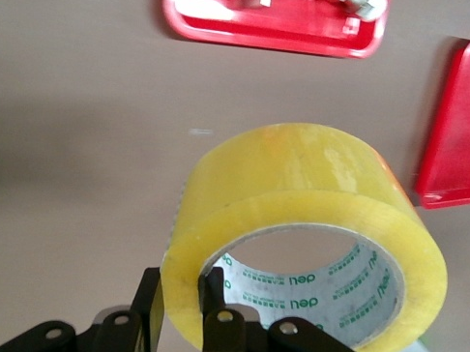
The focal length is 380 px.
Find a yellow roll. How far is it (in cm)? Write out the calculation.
Pixel: (284, 176)
Edge pixels: (173, 229), (438, 249)
Size in the image = sqrt((438 - 173)**2 + (249 - 229)**2) = 266 px
Actual size ~ 9.7 cm
Distance = focal length * actual size / size in the image = 380 * 9.7 / 266 = 13.9 cm
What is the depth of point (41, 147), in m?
0.416
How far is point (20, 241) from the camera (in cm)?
43.8
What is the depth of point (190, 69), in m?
0.465
